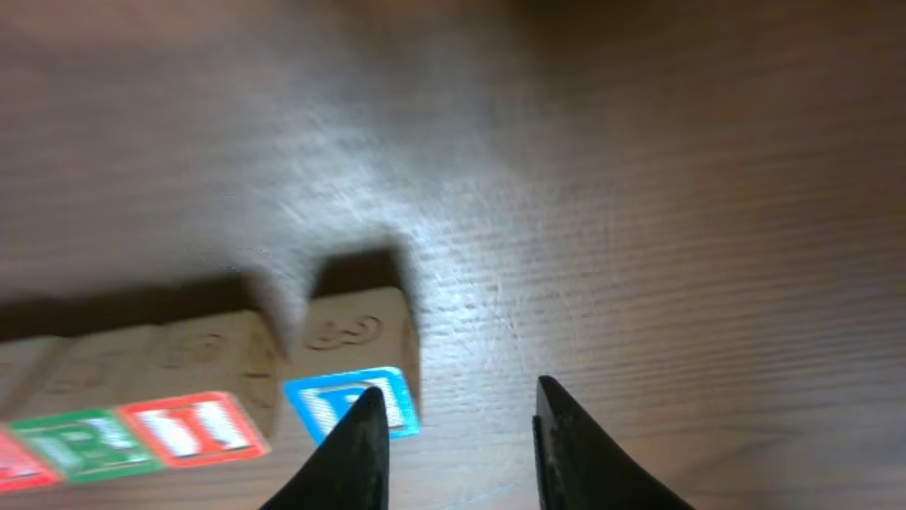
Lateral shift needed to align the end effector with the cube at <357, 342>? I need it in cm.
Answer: left: 2.4
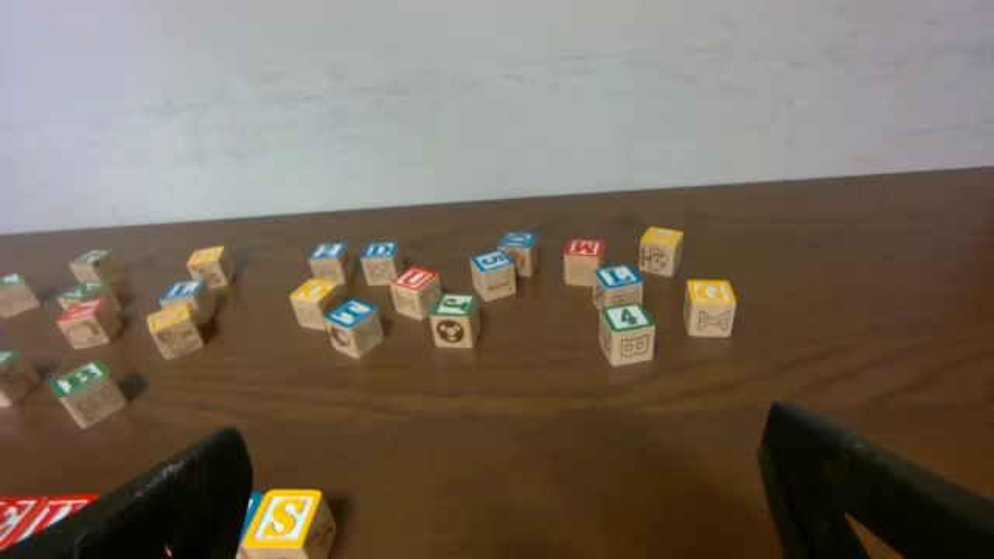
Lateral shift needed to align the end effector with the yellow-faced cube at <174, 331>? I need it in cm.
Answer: left: 25.5
